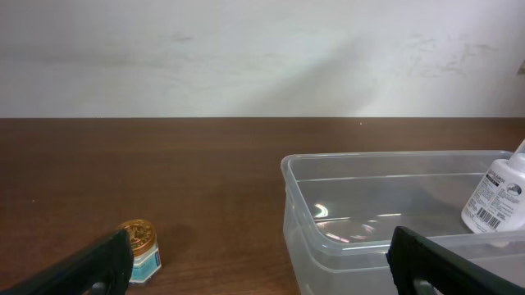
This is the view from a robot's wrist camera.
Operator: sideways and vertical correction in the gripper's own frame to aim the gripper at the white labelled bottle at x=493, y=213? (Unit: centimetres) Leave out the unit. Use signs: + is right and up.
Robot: [28.0, -14.1]
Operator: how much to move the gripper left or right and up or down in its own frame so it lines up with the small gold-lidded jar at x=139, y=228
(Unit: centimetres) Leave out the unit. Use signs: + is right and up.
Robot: [-11.6, -10.5]
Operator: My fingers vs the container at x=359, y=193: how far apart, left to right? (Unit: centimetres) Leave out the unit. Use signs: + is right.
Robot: 12.1
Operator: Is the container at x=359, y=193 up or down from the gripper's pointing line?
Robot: down
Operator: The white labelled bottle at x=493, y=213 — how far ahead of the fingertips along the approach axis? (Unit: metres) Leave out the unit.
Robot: 0.183
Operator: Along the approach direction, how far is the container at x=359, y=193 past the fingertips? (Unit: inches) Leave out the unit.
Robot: 8.0
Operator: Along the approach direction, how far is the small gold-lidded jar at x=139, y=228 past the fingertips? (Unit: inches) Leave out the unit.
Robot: 4.7
